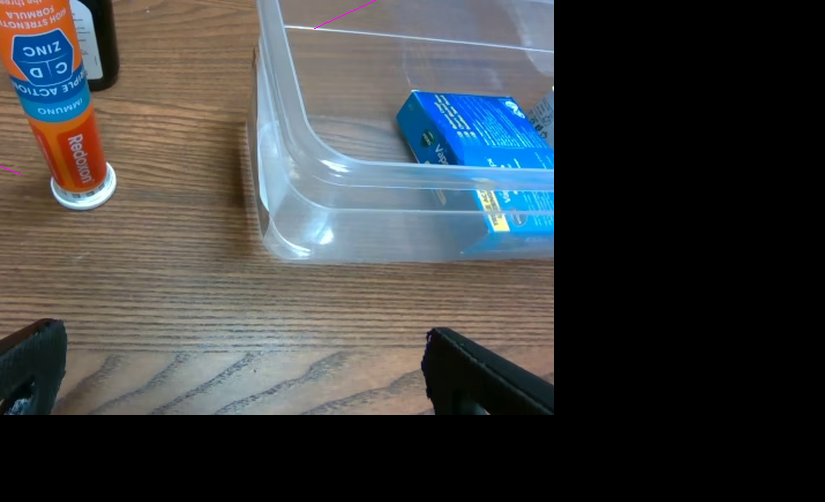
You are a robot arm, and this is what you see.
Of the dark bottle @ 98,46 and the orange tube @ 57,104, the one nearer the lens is the orange tube.
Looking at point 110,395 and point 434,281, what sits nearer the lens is point 110,395.
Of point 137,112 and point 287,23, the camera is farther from point 287,23.
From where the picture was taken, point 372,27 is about 14.1 in away.
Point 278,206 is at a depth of 6.3 in.
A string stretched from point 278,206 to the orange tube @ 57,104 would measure 3.8 in.
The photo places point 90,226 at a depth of 7.6 in.
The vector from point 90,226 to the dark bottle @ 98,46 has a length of 4.3 in.
